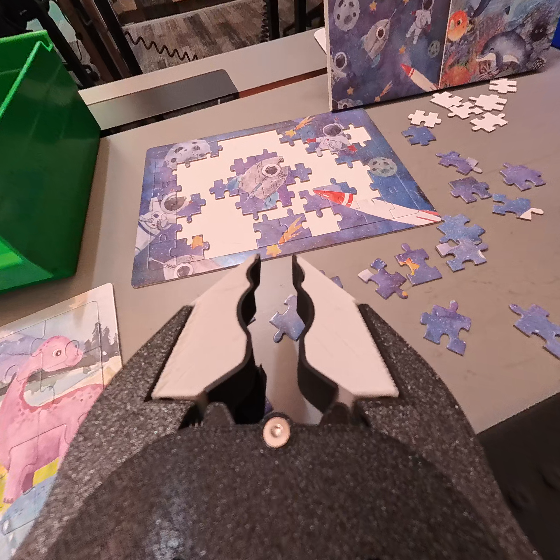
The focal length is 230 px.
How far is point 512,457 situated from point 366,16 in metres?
0.430

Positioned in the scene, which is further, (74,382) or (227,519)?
(74,382)

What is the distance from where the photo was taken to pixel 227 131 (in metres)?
0.324

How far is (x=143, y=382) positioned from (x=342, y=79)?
0.389m

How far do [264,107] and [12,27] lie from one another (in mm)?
2148

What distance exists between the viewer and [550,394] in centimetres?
15.4

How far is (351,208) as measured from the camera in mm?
241

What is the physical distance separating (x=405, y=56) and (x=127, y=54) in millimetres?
1325

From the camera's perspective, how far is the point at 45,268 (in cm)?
19.2

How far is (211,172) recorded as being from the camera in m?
0.287

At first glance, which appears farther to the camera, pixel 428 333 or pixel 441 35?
pixel 441 35

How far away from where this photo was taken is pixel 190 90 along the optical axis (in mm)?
387

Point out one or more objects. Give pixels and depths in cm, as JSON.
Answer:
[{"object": "puzzle board", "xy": [403, 194], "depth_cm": 24.4}]

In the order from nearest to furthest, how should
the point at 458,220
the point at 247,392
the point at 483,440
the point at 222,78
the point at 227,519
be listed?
1. the point at 227,519
2. the point at 247,392
3. the point at 483,440
4. the point at 458,220
5. the point at 222,78

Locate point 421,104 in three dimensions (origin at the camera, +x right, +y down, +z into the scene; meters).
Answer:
(0.190, -0.236, 0.316)

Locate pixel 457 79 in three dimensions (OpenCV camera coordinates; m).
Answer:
(0.241, -0.271, 0.318)

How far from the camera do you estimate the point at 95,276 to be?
22.8 centimetres

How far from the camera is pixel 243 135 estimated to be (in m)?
0.316
